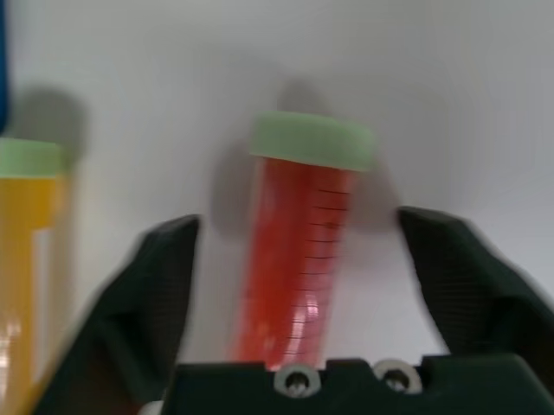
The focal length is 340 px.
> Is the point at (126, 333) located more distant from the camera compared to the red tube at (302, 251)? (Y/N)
N
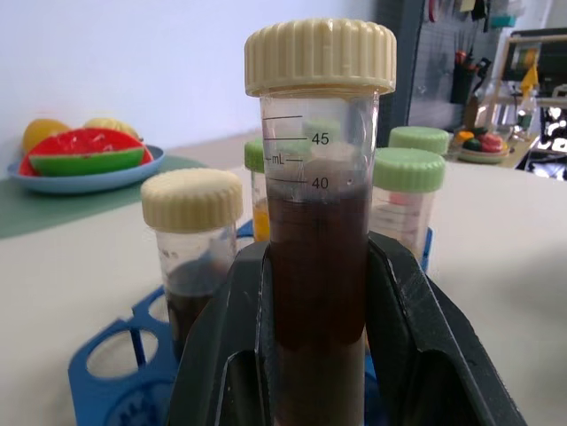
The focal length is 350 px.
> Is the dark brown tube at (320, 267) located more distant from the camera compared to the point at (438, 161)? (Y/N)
N
